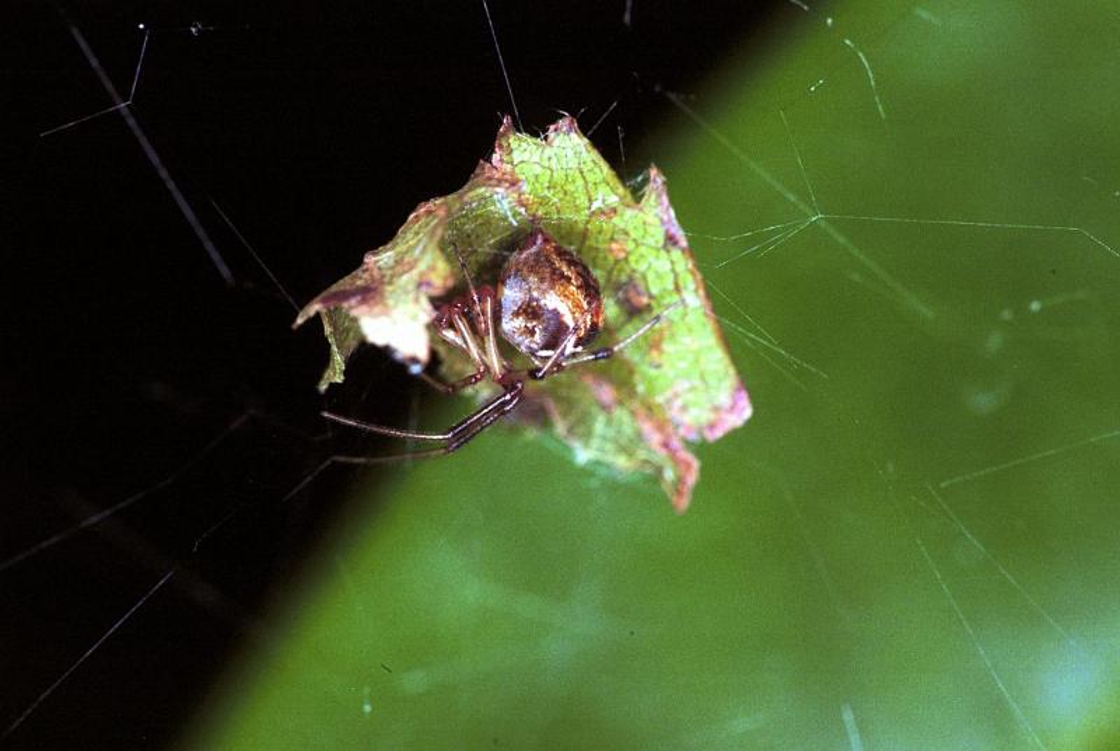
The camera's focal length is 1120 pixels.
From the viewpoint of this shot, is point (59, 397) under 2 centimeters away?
nope

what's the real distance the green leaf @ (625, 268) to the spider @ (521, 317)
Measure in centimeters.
around 0.3 centimeters

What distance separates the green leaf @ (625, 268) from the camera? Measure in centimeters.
around 3.3 centimeters

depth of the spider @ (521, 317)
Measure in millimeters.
around 33 millimeters

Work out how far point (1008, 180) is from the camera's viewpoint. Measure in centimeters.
around 3.0 centimeters

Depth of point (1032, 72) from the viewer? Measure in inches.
around 1.2 inches

